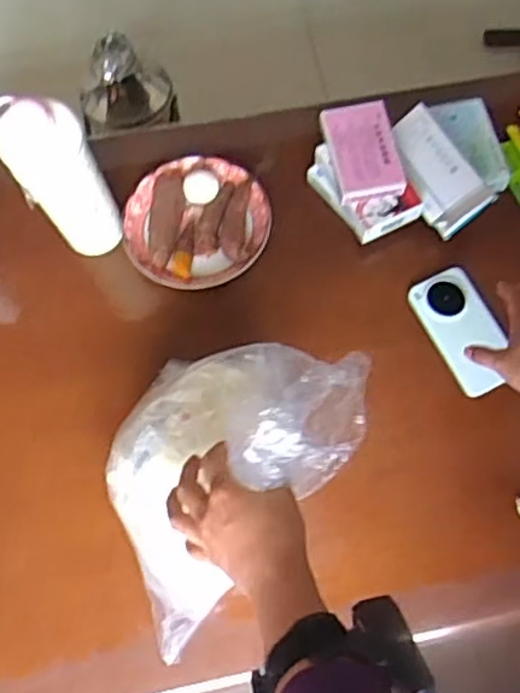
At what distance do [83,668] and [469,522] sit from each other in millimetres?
391

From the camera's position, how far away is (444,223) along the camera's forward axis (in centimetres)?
77.8

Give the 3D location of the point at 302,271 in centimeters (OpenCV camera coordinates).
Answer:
(4.8, -8.4, 81.3)

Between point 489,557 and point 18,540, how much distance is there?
1.535ft

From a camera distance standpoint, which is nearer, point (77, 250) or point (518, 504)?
point (518, 504)

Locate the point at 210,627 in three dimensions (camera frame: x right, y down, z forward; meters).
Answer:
(-0.046, 0.272, 0.724)

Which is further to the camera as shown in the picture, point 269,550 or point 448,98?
point 448,98

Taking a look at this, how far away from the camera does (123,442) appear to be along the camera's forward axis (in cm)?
65.2

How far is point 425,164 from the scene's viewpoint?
2.586 feet

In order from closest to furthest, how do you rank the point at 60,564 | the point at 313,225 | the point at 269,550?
the point at 269,550 < the point at 60,564 < the point at 313,225

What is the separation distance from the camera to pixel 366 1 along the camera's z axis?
1466 millimetres

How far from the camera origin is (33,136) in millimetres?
677

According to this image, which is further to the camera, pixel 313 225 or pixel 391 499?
pixel 313 225

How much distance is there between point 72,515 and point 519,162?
2.030 ft

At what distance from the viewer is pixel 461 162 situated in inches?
30.10

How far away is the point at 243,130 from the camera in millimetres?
880

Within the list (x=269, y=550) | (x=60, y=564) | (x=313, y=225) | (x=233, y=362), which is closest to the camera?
(x=269, y=550)

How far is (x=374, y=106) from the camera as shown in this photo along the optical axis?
784 millimetres

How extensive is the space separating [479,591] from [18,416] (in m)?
0.522

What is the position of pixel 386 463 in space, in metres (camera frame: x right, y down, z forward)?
(0.128, 0.118, 0.730)

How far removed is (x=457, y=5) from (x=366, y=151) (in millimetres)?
913

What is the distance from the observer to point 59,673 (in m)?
0.713

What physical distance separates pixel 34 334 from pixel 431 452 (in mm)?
453
